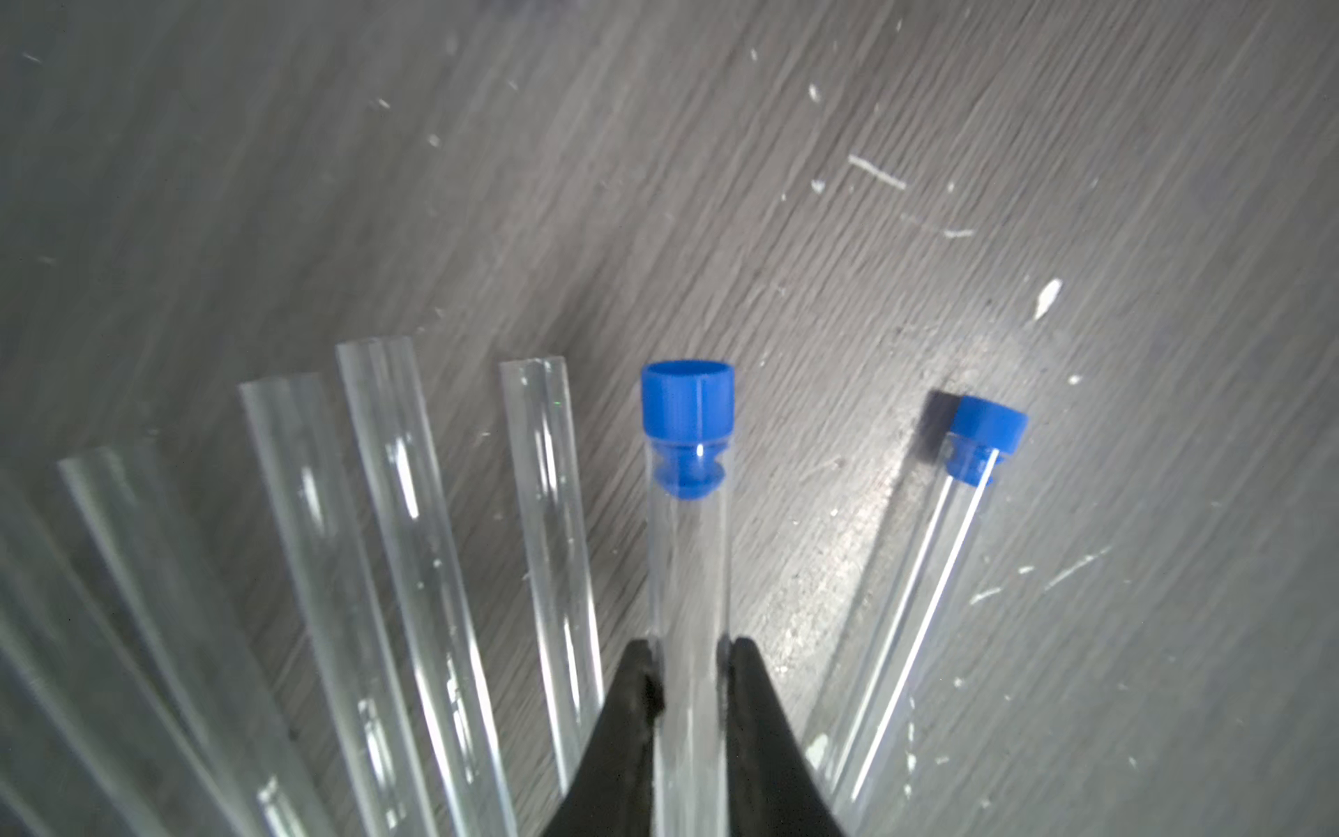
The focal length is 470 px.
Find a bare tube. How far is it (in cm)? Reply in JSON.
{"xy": [537, 396], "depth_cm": 12.3}
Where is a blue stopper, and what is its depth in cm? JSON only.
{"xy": [987, 428], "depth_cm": 11.5}
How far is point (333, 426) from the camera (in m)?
0.122
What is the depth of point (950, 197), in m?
0.122
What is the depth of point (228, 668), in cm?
12.7
